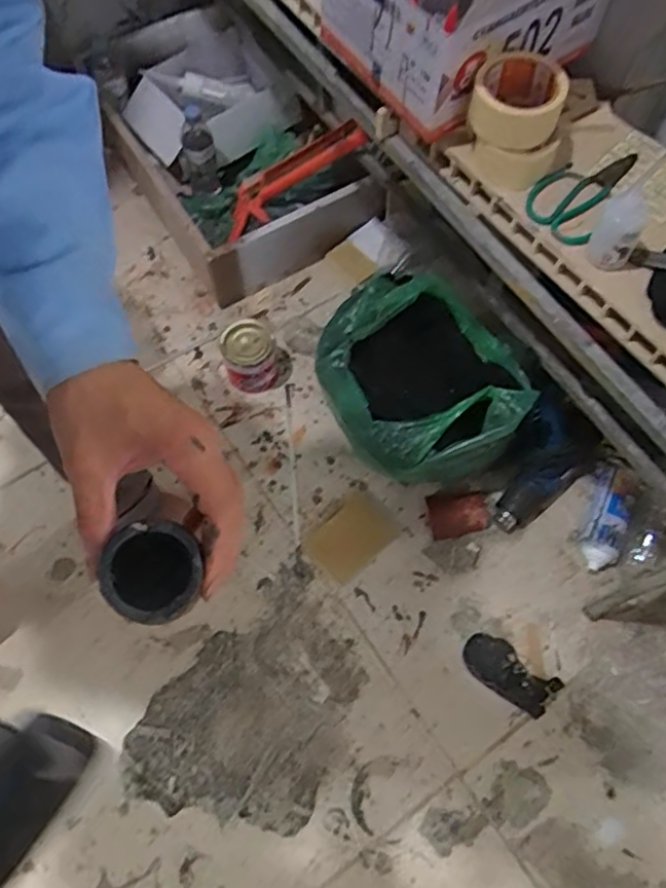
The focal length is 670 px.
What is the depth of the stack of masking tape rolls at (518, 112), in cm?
76.7
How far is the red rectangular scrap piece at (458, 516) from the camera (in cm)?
115.5
